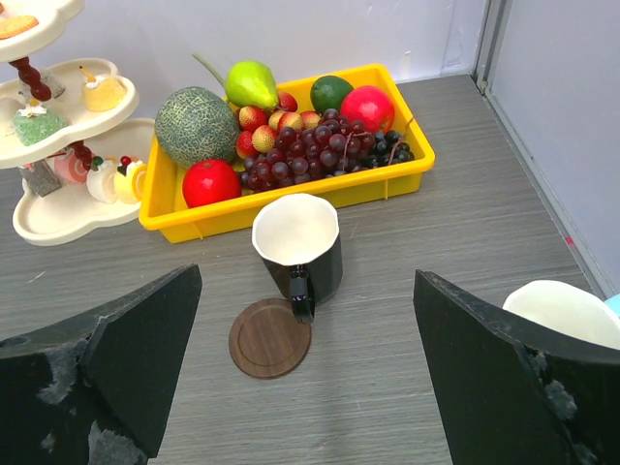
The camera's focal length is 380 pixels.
How far back from the lens is point (348, 304)? Around 16.6 in.
quick q: point (179, 15) under 10 in from the cam? Return a boolean. False
How far back from the black mug near (300, 254) is point (26, 64) along the optical axis? Around 4.4 in.
what depth is point (368, 404) at Around 14.0 in.
Range to point (280, 417)? Around 14.2 in.
how far away is point (121, 226) from the camera in this shot Around 21.6 in.
the depth at point (324, 96)? Around 22.0 in.
